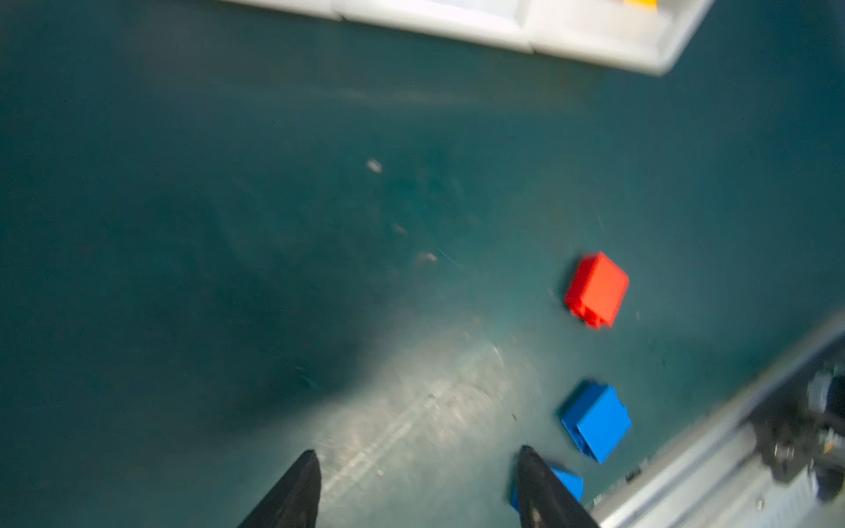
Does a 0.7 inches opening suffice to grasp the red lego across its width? no
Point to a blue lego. [596, 419]
